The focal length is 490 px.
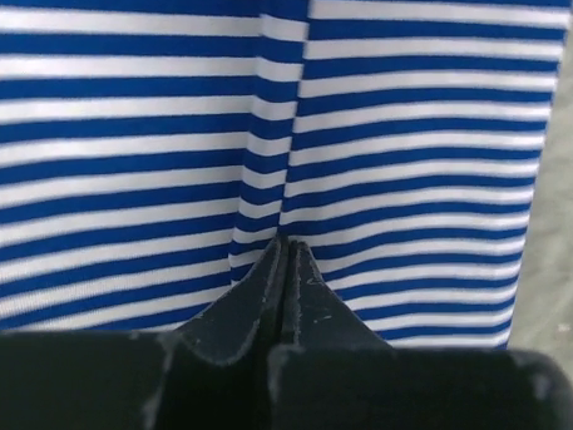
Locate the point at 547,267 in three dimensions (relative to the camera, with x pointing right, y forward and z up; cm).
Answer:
(11.2, 20.6, -2.3)

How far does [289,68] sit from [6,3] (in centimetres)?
6.4

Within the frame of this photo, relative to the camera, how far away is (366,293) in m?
0.169

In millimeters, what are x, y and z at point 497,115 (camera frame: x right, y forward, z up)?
(68, 154, 32)

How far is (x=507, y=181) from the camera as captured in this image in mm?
166

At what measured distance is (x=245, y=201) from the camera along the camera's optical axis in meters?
0.139

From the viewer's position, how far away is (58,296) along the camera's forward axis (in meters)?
0.133

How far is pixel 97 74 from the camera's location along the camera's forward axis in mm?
114

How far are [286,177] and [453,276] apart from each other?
7.9 cm

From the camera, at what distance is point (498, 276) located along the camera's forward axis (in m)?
0.183

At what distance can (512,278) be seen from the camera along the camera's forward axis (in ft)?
0.610

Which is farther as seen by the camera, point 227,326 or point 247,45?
point 247,45

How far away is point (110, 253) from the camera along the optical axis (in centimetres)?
13.3

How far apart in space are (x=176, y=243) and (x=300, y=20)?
0.069 metres

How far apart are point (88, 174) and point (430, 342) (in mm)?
136

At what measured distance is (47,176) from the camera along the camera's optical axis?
0.120 m

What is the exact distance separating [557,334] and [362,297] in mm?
124

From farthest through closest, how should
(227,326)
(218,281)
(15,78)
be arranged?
(218,281) → (15,78) → (227,326)

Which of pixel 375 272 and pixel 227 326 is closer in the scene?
pixel 227 326

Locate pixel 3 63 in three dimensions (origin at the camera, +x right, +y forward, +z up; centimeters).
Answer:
(-6.1, 10.7, 3.3)

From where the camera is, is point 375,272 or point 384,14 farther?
point 375,272

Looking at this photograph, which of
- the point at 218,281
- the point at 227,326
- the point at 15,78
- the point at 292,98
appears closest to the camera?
the point at 227,326
